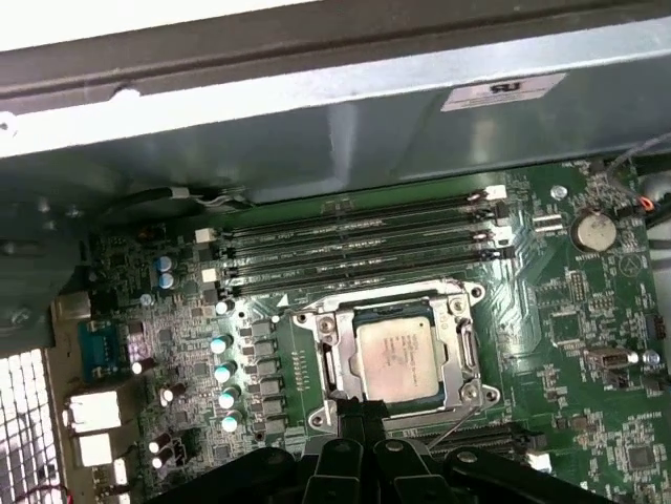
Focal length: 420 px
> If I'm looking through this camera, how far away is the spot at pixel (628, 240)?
22.1 centimeters
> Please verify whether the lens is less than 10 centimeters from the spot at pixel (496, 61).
yes
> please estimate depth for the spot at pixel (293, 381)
22.2 centimeters
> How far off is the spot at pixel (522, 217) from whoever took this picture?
22.2 centimeters
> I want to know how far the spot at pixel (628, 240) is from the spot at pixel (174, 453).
26.5 centimeters
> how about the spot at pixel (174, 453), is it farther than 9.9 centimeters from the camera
yes
